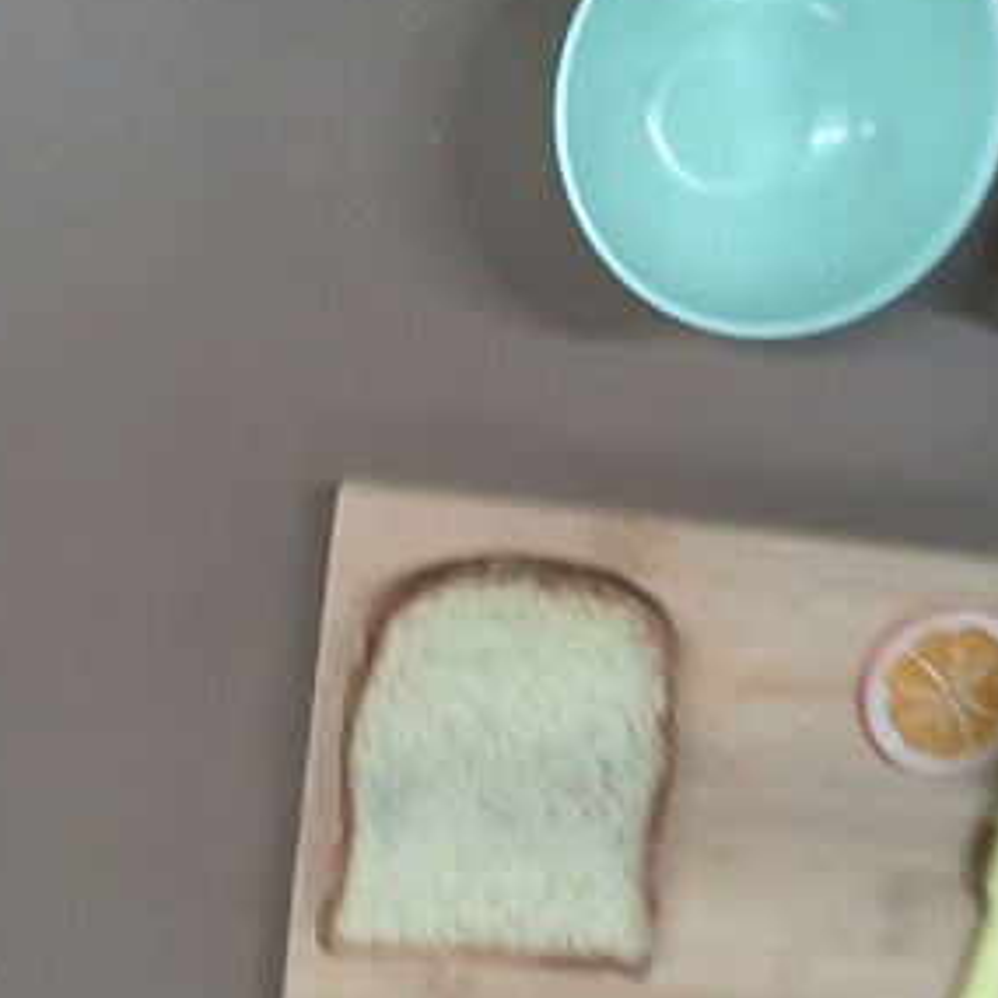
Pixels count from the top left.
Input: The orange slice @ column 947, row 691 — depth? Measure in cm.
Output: 44.3 cm.
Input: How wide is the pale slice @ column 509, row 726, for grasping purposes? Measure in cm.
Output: I'd put it at 10.8 cm.
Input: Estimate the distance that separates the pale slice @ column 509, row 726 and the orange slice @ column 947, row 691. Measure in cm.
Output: About 14.4 cm.
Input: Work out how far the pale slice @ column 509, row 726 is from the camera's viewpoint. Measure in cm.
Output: Its depth is about 45.4 cm.
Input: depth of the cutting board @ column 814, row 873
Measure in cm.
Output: That's 47.0 cm.
